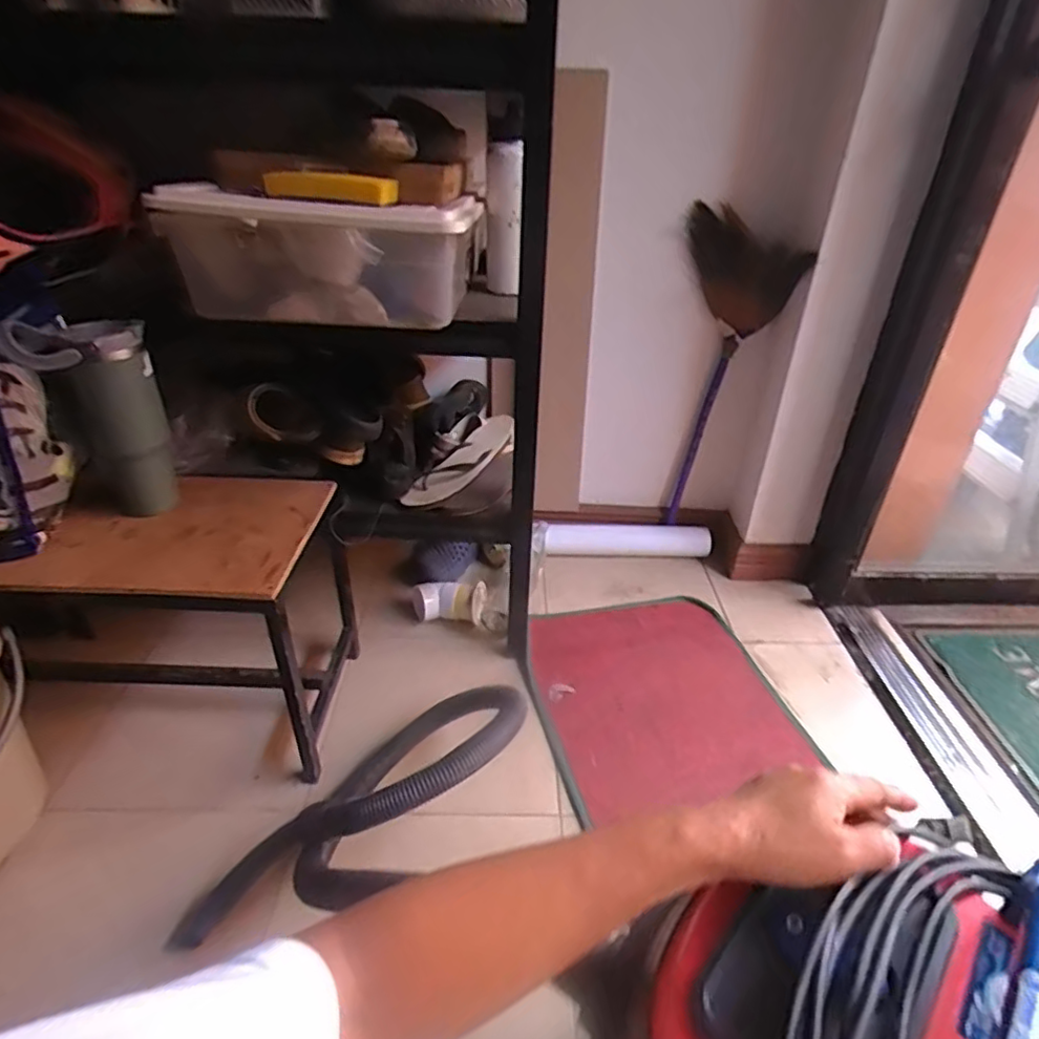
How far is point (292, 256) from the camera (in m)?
0.784
